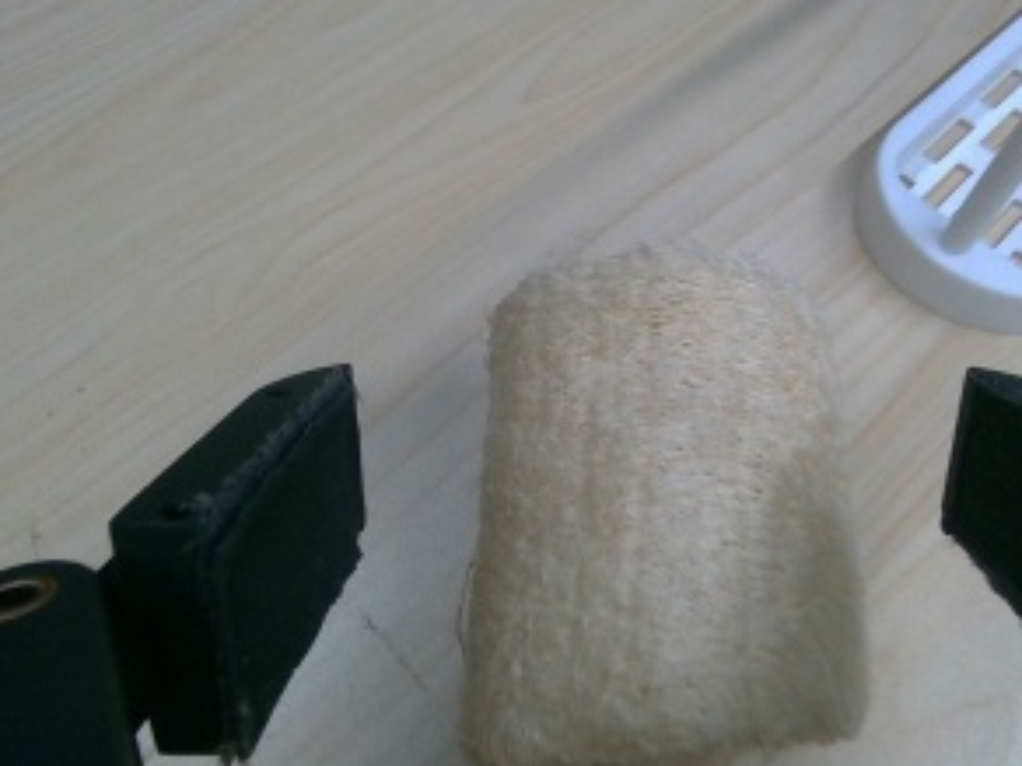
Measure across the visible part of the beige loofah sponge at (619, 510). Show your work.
Physical span ~ 5.3 cm
Edges: (480, 518), (837, 500)
Apparent span = sqrt((837 - 480)**2 + (518 - 500)**2) = 357 px
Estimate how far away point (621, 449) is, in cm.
10.7
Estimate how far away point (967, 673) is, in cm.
14.8
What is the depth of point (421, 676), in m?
0.14
